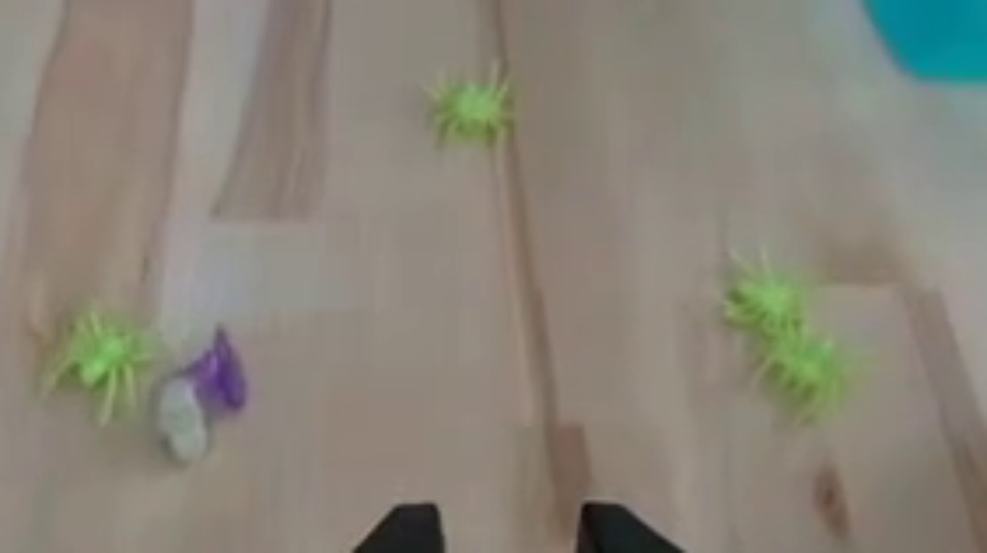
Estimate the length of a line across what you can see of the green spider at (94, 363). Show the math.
Real size: about 2.6 cm
Opposite edges: (47, 343), (137, 382)
Size in the image = sqrt((137 - 47)^2 + (382 - 343)^2) = 98 px
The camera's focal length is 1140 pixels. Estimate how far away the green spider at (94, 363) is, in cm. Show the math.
Distance from the camera = focal length * real size / size in the image = 1140 * 2.6 / 98 = 30.2 cm
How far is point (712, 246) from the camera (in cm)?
32.7
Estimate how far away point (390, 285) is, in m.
0.310
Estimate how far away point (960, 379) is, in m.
0.309
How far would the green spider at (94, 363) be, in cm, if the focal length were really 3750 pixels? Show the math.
Distance from the camera = focal length * real size / size in the image = 3750 * 2.6 / 98 = 99.5 cm
